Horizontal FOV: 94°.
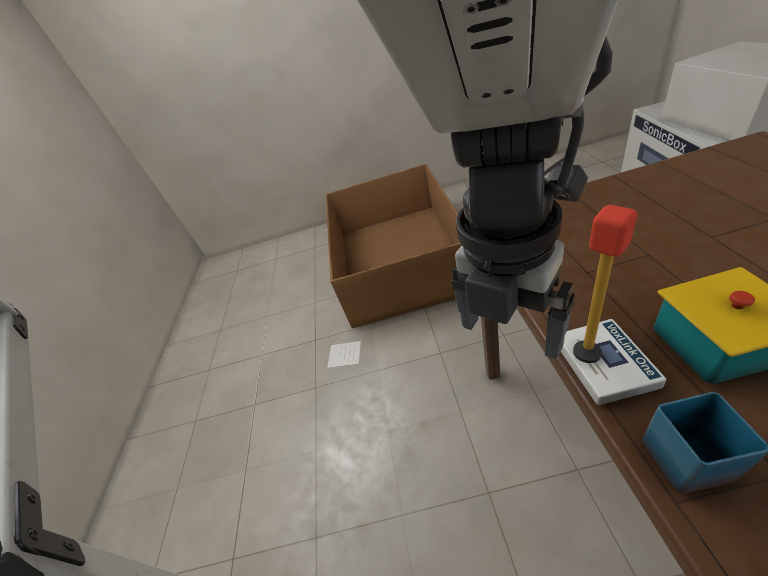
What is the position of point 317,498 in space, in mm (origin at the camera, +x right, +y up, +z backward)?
(-243, -769, -1309)

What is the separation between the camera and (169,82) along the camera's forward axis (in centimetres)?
208.3

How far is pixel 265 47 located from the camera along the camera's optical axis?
2.045 m

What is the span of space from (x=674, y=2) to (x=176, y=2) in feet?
9.514

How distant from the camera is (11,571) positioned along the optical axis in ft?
0.521

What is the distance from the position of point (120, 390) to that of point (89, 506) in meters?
0.499

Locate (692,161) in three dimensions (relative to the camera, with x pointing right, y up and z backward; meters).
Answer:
(0.871, 0.357, -1.013)

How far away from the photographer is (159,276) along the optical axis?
2291mm

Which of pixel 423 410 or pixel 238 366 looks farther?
pixel 238 366

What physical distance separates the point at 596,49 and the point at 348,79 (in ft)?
7.988

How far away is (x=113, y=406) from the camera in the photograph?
169.5 cm

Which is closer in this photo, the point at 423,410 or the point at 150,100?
the point at 423,410

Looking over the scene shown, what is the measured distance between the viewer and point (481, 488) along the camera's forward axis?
1205mm

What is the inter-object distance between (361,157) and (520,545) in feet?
7.539

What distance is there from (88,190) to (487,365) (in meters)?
2.215

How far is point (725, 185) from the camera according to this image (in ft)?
2.973

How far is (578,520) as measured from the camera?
1.080m

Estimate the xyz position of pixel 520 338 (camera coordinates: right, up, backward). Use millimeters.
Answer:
(609, -225, -1601)

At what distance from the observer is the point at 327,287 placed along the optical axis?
86.91 inches

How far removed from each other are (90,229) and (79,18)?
1091mm

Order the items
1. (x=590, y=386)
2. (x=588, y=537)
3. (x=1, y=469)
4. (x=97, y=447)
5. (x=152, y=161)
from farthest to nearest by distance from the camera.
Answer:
(x=152, y=161)
(x=97, y=447)
(x=588, y=537)
(x=590, y=386)
(x=1, y=469)

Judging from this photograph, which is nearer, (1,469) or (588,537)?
(1,469)

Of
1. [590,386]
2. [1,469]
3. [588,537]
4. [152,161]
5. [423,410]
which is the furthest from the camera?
[152,161]
